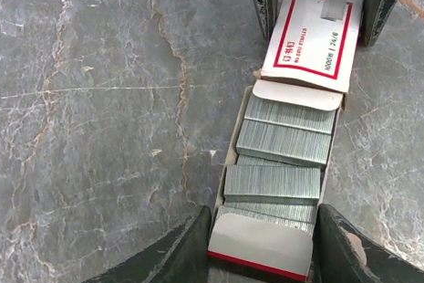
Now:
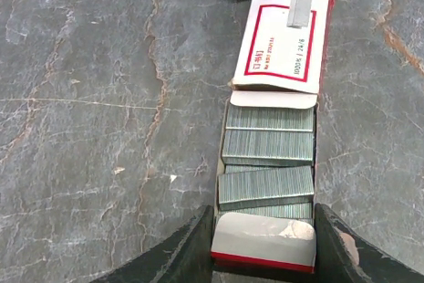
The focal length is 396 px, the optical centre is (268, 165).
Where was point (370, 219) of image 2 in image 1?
[410, 168]
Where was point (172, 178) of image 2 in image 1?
[212, 153]
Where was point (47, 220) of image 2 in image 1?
[94, 210]
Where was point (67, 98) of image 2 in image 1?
[84, 86]
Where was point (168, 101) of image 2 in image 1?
[190, 78]
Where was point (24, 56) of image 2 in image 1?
[26, 47]
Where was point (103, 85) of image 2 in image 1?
[119, 69]
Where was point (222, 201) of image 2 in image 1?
moved
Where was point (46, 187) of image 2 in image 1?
[85, 178]
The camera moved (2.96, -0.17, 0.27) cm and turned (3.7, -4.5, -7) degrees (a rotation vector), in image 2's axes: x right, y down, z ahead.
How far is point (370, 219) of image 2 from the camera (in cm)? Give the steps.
In image 1: (410, 168)
Lens distortion: small
Without the rotation = (410, 168) rotated by (-3.7, 4.5, 7) degrees = (444, 214)
Shift in x = 444 - 370 = 74 px
Pixels from centre = 444 - 268 = 176 px
Depth = (focal length * move right - pixels from centre * move ahead) / shift = (396 * 2.96 - 176 * 0.27) / 74 = (1172.16 - 47.52) / 74 = 1124.64 / 74 = 15.2 cm
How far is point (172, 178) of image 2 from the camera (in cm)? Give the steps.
In image 1: (212, 153)
Lens distortion: small
Without the rotation = (212, 153) rotated by (-3.7, 4.5, 7) degrees = (244, 174)
Shift in x = 244 - 172 = 72 px
Pixels from centre = 244 - 268 = -24 px
Depth = (focal length * move right - pixels from centre * move ahead) / shift = (396 * 2.96 - (-24) * 0.27) / 72 = (1172.16 - (-6.48)) / 72 = 1178.64 / 72 = 16.4 cm
